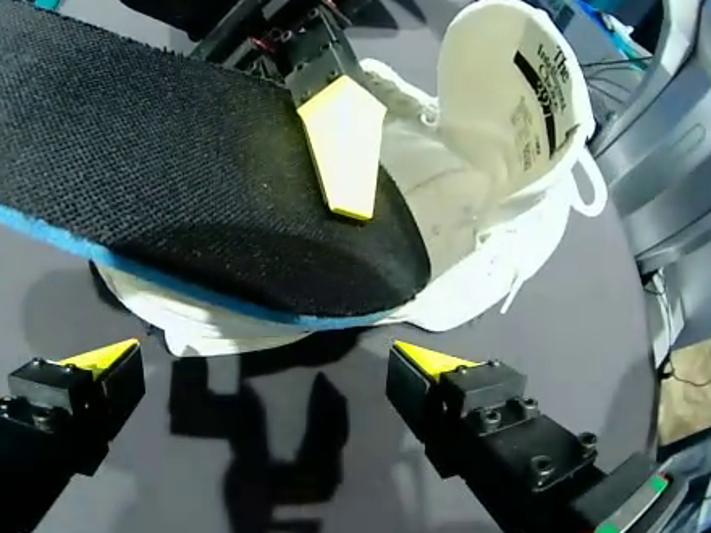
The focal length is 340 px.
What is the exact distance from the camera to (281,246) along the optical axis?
0.245 feet

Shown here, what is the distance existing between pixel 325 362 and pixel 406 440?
72 mm

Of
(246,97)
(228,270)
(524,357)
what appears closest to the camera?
(228,270)

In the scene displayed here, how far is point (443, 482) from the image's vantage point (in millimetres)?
187

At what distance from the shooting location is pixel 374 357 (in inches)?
7.88

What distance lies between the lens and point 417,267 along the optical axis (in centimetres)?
13.0

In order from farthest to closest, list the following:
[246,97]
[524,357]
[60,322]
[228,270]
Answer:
[524,357], [60,322], [246,97], [228,270]

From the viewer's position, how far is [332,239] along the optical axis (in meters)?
0.091

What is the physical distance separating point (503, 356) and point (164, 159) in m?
0.235

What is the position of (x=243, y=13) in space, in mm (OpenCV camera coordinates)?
(-43, -107, 110)

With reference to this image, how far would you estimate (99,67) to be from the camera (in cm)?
4.7

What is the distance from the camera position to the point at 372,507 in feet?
0.567

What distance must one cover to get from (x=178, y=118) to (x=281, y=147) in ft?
0.102

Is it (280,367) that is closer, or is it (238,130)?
(238,130)

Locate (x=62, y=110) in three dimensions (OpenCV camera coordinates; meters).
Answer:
(-0.051, -0.027, 0.039)

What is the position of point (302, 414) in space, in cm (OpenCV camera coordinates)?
(-2.6, 8.5, 18.0)

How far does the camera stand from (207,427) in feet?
0.538

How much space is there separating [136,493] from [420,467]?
6.75 inches

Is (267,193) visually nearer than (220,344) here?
Yes

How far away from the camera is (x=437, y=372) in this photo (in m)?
0.084

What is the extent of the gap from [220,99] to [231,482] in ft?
0.624

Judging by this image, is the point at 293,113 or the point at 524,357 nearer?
the point at 293,113

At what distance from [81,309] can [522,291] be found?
304 mm
